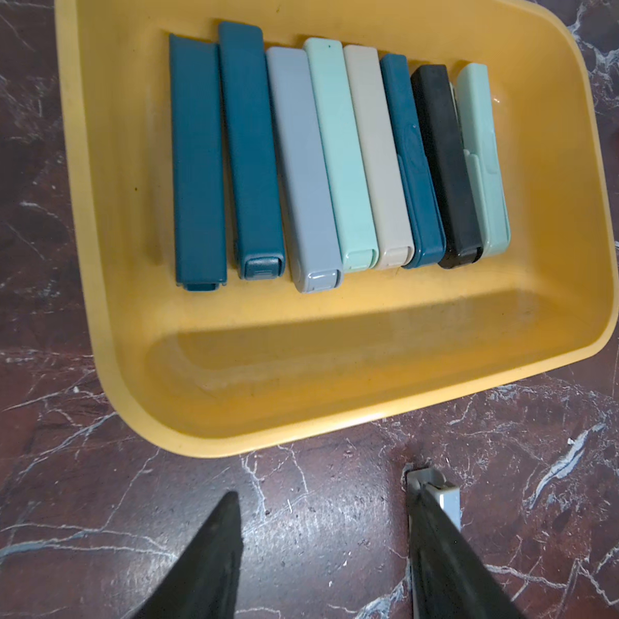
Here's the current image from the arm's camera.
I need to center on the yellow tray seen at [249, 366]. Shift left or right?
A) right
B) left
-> B) left
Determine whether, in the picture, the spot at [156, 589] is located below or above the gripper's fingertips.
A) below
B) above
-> A) below
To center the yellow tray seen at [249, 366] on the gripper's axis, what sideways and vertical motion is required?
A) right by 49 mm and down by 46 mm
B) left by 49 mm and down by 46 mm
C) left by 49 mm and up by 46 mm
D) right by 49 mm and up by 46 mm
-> B) left by 49 mm and down by 46 mm
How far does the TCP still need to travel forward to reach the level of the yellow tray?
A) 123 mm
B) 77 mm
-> A) 123 mm
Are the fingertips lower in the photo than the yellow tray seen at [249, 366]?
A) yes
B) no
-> A) yes
